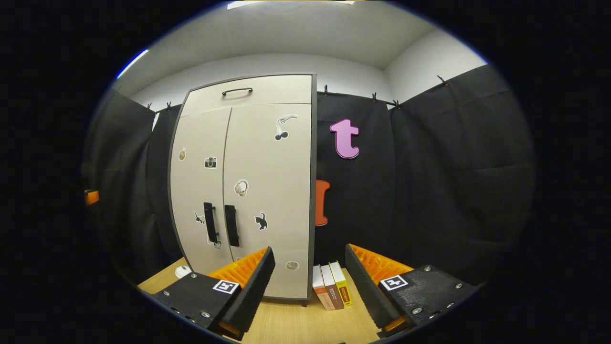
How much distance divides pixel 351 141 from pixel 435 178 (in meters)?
0.596

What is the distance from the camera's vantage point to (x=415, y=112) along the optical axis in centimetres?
77.7

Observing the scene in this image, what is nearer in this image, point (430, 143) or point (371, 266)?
point (371, 266)

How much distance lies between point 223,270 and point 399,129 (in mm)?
1232

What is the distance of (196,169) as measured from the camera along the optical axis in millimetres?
397

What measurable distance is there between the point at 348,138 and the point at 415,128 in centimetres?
49.5

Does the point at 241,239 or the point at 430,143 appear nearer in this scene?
the point at 241,239

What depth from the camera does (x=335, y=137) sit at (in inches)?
36.08

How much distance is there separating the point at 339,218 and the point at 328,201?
14.2cm

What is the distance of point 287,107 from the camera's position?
0.431 m

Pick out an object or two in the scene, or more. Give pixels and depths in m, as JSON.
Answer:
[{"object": "drawer handle", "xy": [237, 90], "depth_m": 0.425}, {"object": "tall beige two-door shoe cabinet", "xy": [248, 191], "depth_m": 0.406}]

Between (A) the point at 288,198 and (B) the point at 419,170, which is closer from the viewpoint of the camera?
(A) the point at 288,198

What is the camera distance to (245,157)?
0.410 meters

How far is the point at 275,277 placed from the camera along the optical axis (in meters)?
0.408

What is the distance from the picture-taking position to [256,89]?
430 mm

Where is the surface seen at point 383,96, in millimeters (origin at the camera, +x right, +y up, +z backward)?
(701, 816, -1090)

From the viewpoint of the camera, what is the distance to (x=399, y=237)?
82.7 cm

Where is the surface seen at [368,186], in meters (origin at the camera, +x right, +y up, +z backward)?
(0.388, -0.073, -0.903)
